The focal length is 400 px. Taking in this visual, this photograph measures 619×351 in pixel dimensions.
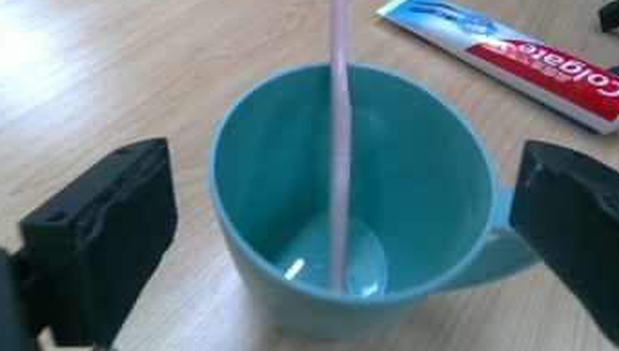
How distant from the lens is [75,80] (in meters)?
0.259

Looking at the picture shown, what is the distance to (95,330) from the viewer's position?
0.069 meters

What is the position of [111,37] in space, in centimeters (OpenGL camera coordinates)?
(-14.3, 10.0, -28.5)

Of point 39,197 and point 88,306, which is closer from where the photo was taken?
point 88,306

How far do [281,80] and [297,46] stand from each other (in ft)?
0.554

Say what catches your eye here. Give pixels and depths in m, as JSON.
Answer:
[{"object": "pink toothbrush", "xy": [339, 110], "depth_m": 0.145}, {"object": "teal cup", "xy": [361, 210], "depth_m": 0.208}]

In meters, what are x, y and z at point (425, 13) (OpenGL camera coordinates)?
(0.092, 0.128, -0.306)

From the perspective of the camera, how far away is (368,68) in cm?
14.5

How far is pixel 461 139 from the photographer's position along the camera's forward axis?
136 millimetres

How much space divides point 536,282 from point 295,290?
17.0 cm

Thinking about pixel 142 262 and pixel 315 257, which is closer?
pixel 142 262

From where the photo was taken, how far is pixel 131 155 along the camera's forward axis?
0.285 ft

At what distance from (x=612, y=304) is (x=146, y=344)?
6.94 inches

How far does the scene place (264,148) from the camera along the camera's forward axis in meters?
0.160

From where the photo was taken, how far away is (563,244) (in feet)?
0.261

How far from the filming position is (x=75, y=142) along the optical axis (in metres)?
0.234

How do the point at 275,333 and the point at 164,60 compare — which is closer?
the point at 275,333

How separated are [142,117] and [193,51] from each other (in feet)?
0.221
